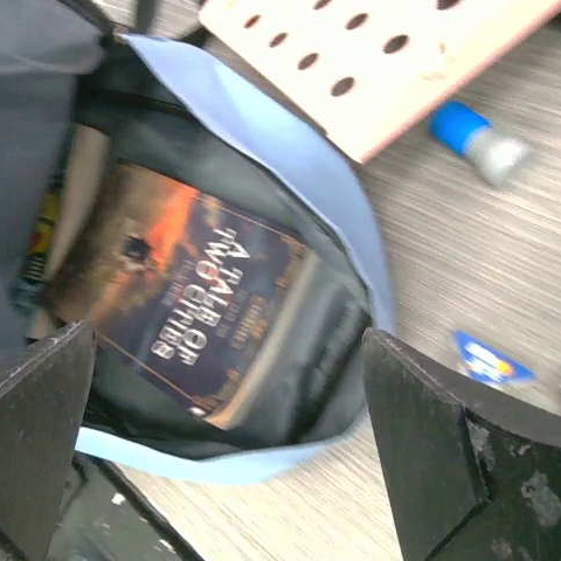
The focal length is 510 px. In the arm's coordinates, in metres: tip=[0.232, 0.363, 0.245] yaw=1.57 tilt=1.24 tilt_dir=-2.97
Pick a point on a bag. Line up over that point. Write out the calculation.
Bag: at (185, 427)
Spot straight below the gripper: (376, 402)
Error right in the image ~ -0.131 m
Error up in the image ~ -0.016 m
Image right, in the arm's axes = (cos(yaw), sin(yaw)) = (cos(1.57), sin(1.57)) = (0.001, 1.000)
Image up, in the arm's axes = (-sin(yaw), cos(yaw)) = (-1.000, 0.001)
Move = error right * image right + error up * image up = -0.131 * (0.001, 1.000) + (-0.016) * (-1.000, 0.001) = (0.016, -0.131) m
Goal = tip + move = (0.232, 0.363) + (0.016, -0.131) = (0.248, 0.232) m
Distance to move = sqrt(0.016**2 + (-0.131)**2) = 0.132 m
Already lined up (within 0.02 m)? 0.132 >= 0.02, so no
